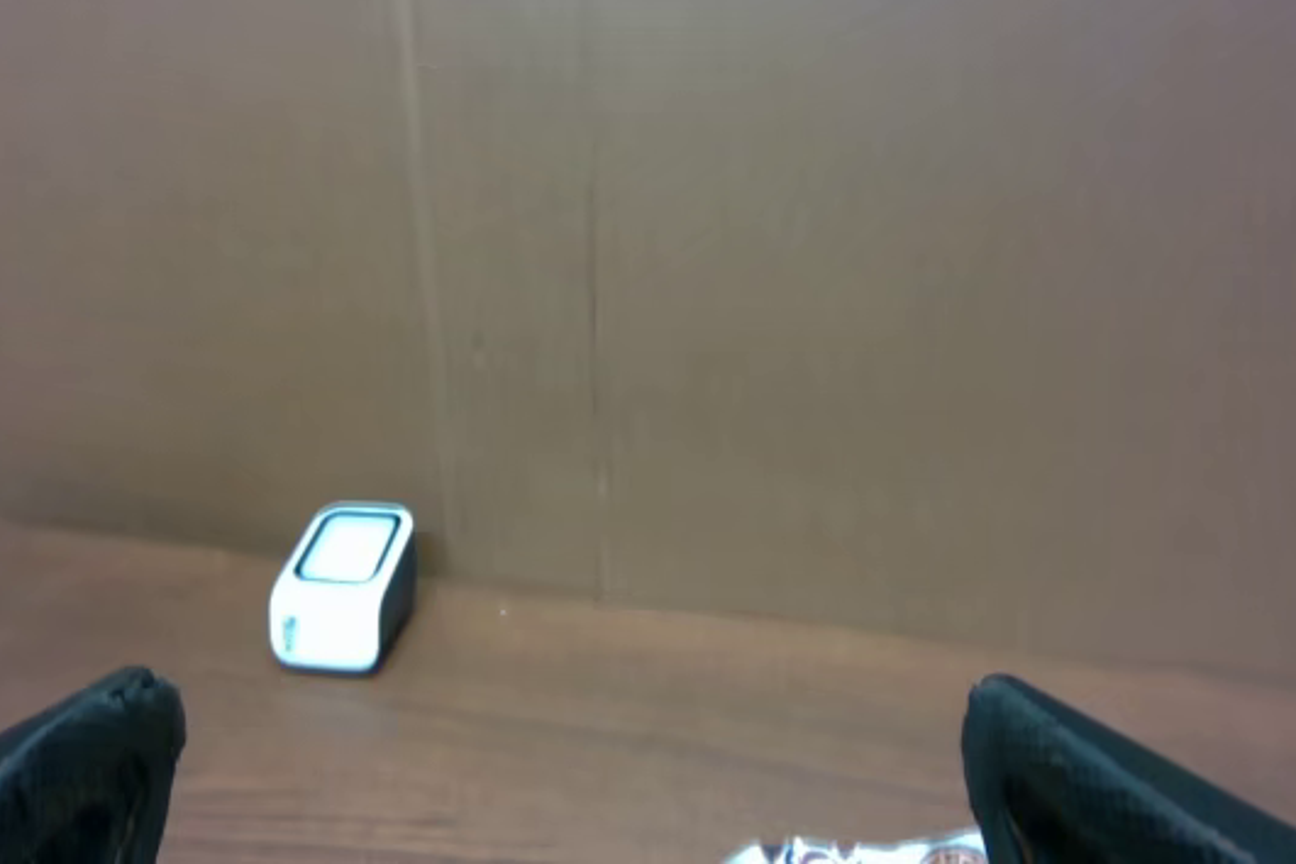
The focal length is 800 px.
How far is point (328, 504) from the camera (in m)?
0.759
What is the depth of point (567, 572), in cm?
70.7
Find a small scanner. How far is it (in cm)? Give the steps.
Pixel: (340, 604)
Endpoints: (274, 588), (413, 588)
Size in pixels = 413 - 274 = 139 px
Physical size ~ 10.9 cm
Distance = focal length * physical size / size in pixels = 800 * 10.9 / 139 = 62.7 cm
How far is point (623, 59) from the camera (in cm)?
54.1
